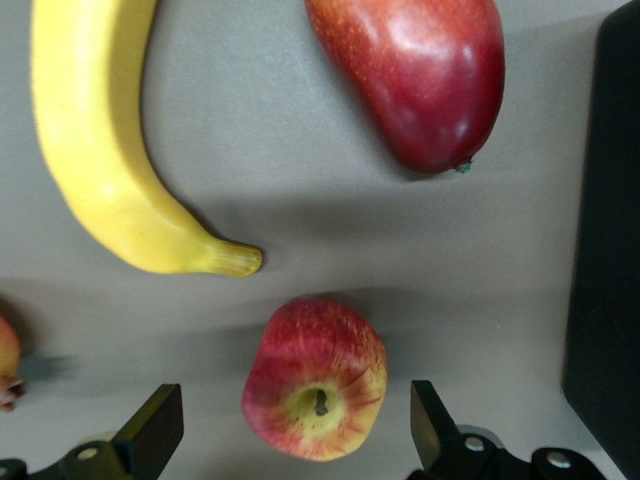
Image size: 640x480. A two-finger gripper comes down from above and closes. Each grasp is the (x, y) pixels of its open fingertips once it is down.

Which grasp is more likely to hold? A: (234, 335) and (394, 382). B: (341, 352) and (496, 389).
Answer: A

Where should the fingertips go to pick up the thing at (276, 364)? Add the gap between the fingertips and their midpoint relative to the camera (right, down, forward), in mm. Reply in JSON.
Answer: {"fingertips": [[227, 365], [404, 365]], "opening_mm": 89, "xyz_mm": [-3, 61, 194]}

